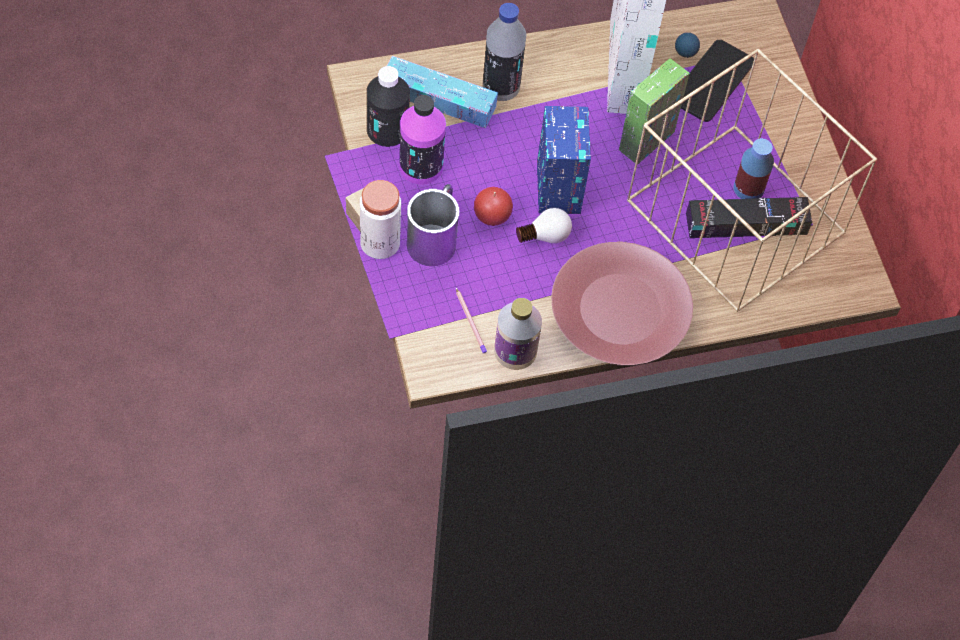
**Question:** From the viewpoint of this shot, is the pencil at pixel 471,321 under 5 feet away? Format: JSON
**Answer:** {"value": false}

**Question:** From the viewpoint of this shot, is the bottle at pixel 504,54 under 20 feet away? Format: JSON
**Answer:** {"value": true}

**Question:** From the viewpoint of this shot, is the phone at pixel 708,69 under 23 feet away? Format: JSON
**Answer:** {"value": true}

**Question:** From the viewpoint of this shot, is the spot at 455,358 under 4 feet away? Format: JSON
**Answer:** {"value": false}

